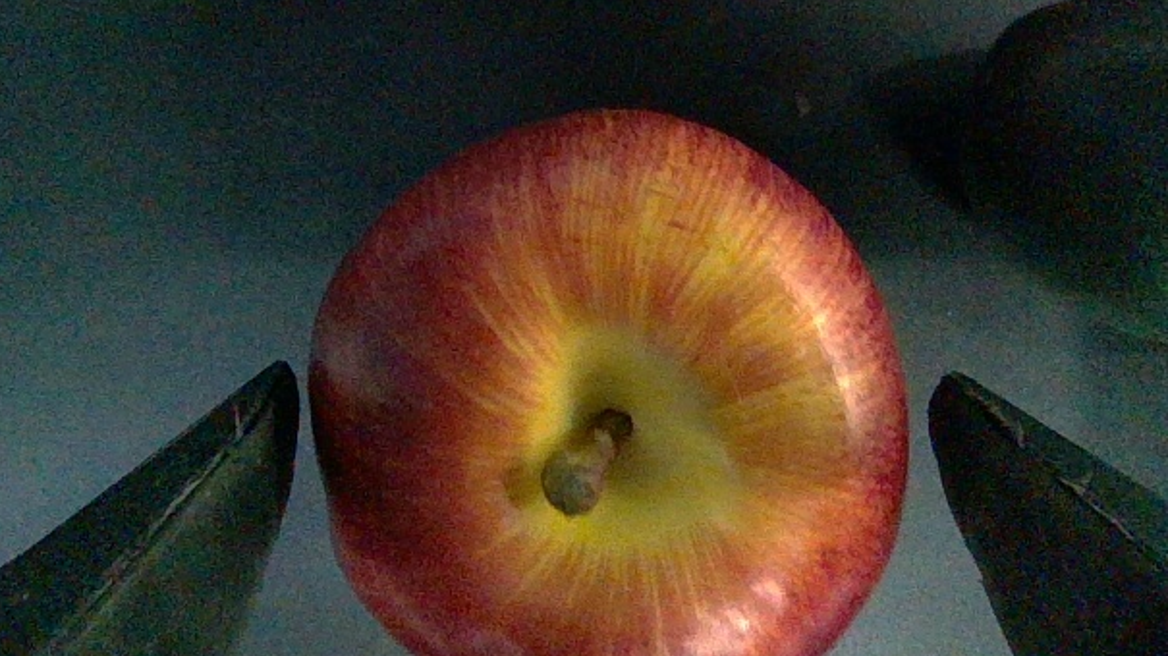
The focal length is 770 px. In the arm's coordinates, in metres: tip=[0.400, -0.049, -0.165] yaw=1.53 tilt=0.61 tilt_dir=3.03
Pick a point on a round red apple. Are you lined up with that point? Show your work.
Round red apple: at (607, 332)
Spot straight below the gripper: (611, 395)
Gap right in the image ≈ -0.002 m
Gap up in the image ≈ 0.009 m
Image right, in the arm's axes = (cos(yaw), sin(yaw)) = (cos(1.53), sin(1.53)) = (0.041, 0.999)
Image up, in the arm's axes = (-sin(yaw), cos(yaw)) = (-0.999, 0.041)
Move = gap right · image right + gap up · image up = -0.002 · (0.041, 0.999) + 0.009 · (-0.999, 0.041) = (-0.009, -0.002) m
Target = tip + move = (0.400, -0.049) + (-0.009, -0.002) = (0.391, -0.051) m
Length of the move = √((-0.009)² + (-0.002)²) = 0.009 m
Lined up (within 0.02 m)? 0.009 < 0.02, so yes
